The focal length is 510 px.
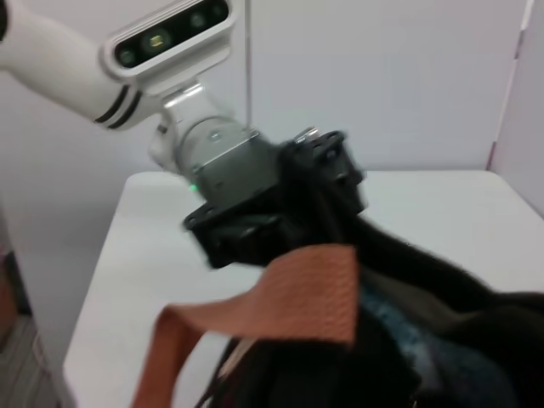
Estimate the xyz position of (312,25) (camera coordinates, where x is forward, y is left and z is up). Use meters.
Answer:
(0.725, -0.048, 0.251)

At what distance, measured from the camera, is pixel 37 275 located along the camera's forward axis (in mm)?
894

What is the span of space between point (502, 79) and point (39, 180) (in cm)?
73.0

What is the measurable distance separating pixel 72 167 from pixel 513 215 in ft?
2.161

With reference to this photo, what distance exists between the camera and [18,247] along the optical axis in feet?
2.826

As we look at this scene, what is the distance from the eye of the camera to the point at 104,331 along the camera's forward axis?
51.4cm

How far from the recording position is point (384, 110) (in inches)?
31.66

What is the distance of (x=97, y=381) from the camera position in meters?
0.462

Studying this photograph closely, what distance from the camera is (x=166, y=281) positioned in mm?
585

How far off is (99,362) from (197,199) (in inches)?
12.18

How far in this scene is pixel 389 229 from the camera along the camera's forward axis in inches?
27.55

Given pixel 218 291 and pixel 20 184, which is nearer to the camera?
pixel 218 291

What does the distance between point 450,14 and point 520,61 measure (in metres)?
0.137

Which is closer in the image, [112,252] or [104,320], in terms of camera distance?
[104,320]

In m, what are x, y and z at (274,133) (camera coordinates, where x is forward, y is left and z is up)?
(0.806, 0.004, 0.113)

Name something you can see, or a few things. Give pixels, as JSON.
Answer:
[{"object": "strap", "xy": [297, 293]}, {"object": "bag", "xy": [450, 340]}]

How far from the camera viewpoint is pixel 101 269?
1.971 ft

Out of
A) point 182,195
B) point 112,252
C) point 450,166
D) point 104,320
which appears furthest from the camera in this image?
point 450,166
